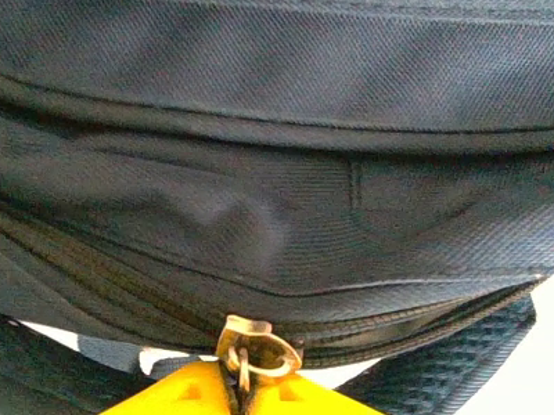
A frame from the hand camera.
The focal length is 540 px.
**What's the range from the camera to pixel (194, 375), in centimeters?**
about 9 cm

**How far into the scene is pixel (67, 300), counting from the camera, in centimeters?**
about 10 cm

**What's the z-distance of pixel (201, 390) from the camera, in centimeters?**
about 8 cm

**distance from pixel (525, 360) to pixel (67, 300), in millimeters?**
about 263 mm

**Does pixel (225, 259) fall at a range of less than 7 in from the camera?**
yep

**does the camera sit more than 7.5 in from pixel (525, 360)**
yep

